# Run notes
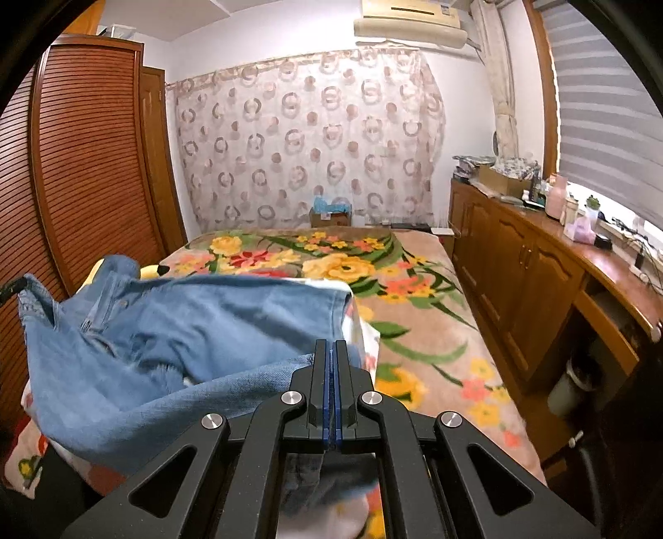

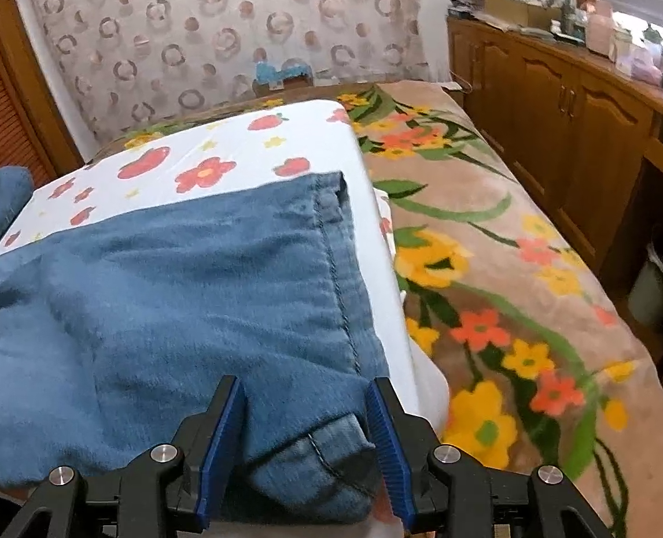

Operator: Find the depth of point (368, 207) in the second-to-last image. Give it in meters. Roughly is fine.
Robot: Roughly 2.1 metres from the viewpoint.
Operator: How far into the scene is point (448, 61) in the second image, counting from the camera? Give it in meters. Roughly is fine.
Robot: 1.8 metres, roughly.
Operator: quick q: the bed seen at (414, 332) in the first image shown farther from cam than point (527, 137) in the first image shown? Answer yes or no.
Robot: no
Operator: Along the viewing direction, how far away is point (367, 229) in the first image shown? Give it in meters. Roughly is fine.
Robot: It's about 1.5 metres away.
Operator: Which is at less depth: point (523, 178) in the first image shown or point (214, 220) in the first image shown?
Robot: Point (523, 178) in the first image shown.
